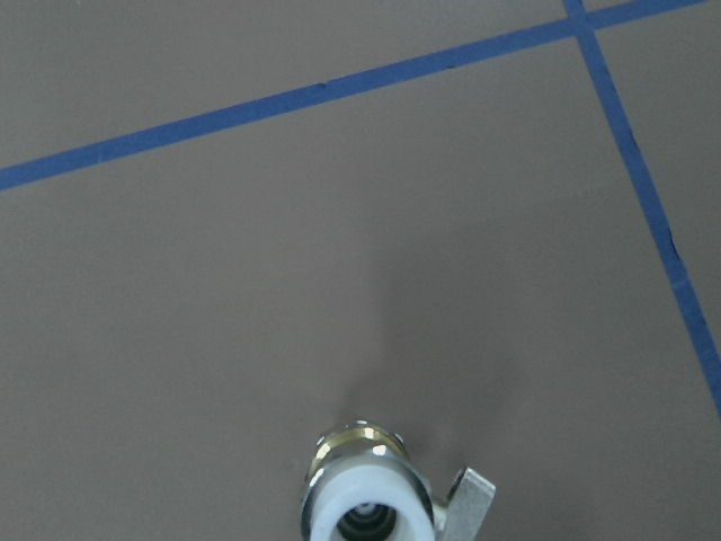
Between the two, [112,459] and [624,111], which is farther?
[624,111]

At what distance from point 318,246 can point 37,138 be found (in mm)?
140

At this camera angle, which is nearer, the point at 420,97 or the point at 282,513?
the point at 282,513

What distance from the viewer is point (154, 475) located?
23.0 centimetres

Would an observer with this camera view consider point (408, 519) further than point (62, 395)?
No

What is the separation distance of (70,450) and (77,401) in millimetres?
21

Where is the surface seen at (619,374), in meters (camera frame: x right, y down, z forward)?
(0.121, 0.048, 0.244)

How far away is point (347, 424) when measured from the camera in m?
0.235

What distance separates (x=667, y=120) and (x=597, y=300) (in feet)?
0.324

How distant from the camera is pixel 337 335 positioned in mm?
240

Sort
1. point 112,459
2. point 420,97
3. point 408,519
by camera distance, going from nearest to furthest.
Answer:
point 408,519 → point 112,459 → point 420,97

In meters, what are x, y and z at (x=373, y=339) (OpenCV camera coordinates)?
(0.006, 0.031, 0.241)

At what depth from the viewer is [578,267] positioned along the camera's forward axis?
0.817 ft

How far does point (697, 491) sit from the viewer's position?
0.240 meters

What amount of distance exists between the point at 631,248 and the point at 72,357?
10.41 inches

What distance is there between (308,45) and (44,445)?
22.0 cm

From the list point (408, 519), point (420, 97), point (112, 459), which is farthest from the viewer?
point (420, 97)

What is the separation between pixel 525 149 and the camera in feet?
0.834

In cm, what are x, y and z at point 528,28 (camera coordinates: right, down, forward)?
(8.4, -12.2, 26.1)

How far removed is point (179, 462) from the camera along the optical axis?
23.1 centimetres

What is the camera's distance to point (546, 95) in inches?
10.16

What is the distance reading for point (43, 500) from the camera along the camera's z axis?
0.743 ft

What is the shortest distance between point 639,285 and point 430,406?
0.115 m
